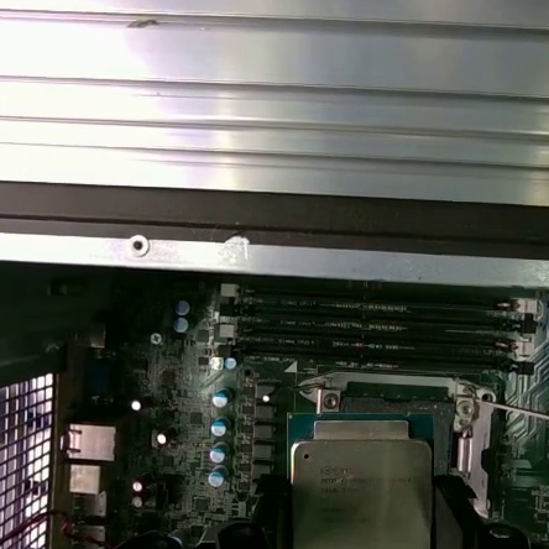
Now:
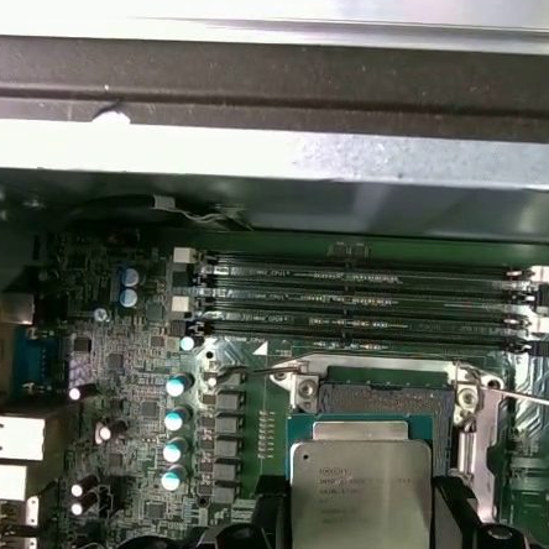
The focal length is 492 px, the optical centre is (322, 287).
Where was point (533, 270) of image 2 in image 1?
[519, 302]
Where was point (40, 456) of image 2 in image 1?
[111, 458]
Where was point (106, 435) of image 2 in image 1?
[162, 440]
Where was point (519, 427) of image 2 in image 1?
[509, 433]
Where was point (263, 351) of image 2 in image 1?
[294, 369]
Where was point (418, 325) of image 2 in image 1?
[424, 348]
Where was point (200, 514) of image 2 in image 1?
[240, 507]
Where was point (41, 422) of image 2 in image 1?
[112, 429]
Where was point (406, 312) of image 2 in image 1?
[413, 336]
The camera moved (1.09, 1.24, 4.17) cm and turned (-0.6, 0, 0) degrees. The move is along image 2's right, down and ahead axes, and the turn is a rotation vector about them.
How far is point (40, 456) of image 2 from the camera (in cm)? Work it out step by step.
Match in image 1: (111, 458)
Lens distortion: small
Corrected for the turn = (111, 458) rotated by (0.6, 0, 0) degrees = (112, 452)
Disparity in x = 112 - 40 = 72 px
Pixels from centre = 112 - 322 = -210 px
Depth = (focal length · move right - pixels from centre · move ahead) / disparity = (492 · 1.09 - (-210) · 4.17) / 72 = (536.28 - (-875.7)) / 72 = 1411.98 / 72 = 19.6 cm
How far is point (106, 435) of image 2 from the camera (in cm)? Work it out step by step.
Match in image 1: (162, 440)
Lens distortion: small
Corrected for the turn = (162, 440) rotated by (0.6, 0, 0) degrees = (163, 434)
Disparity in x = 163 - 106 = 57 px
Pixels from centre = 163 - 322 = -159 px
Depth = (focal length · move right - pixels from centre · move ahead) / disparity = (492 · 1.09 - (-159) · 4.17) / 57 = (536.28 - (-663.03)) / 57 = 1199.31 / 57 = 21.0 cm
